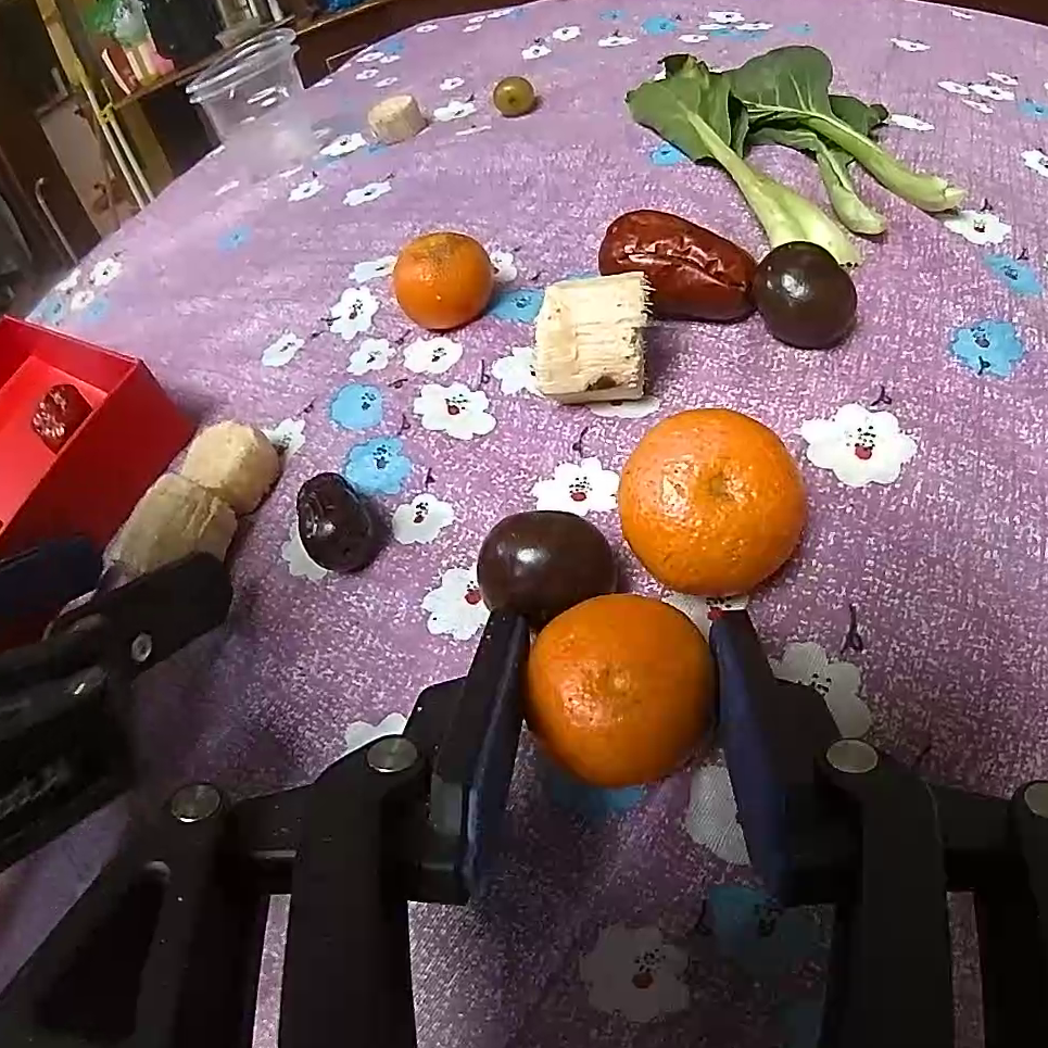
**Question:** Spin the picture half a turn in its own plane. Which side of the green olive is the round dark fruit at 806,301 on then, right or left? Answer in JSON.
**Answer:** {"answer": "left"}

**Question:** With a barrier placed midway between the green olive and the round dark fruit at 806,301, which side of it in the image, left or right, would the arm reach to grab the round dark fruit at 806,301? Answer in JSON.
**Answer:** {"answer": "right"}

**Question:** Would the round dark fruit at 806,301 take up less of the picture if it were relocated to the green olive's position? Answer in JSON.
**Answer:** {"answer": "yes"}

